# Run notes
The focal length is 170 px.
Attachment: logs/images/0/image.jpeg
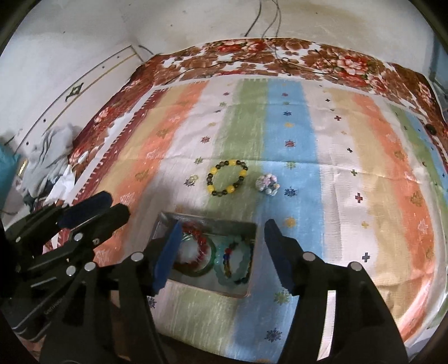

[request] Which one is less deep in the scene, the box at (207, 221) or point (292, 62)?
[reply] the box at (207, 221)
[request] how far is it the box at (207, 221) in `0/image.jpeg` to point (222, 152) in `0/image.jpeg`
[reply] 18 cm
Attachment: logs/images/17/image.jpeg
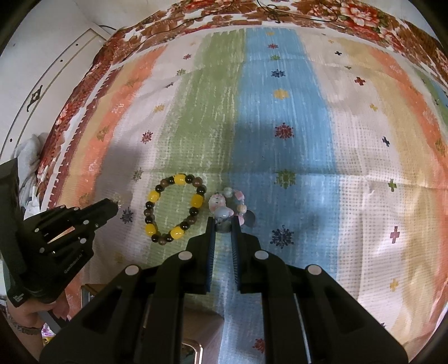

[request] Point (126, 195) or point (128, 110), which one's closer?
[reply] point (126, 195)
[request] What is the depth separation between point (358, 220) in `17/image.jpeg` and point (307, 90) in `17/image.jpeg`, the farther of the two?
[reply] 6 cm
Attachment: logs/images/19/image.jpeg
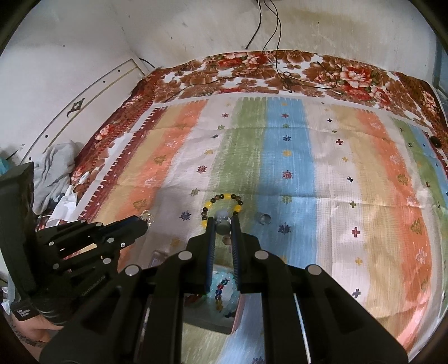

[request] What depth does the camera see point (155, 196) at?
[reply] 38 cm
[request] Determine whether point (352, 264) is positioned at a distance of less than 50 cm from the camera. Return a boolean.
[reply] true
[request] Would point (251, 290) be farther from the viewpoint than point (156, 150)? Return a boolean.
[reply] false
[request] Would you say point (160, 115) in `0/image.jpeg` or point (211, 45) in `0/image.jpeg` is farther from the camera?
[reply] point (211, 45) in `0/image.jpeg`
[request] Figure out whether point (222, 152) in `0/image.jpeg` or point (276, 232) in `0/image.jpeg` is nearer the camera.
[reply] point (276, 232) in `0/image.jpeg`
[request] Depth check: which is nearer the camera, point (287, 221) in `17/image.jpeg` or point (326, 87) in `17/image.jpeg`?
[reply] point (287, 221) in `17/image.jpeg`
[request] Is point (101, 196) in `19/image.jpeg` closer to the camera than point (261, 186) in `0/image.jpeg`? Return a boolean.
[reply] false
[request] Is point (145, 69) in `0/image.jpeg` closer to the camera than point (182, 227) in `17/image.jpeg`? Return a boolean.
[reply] false
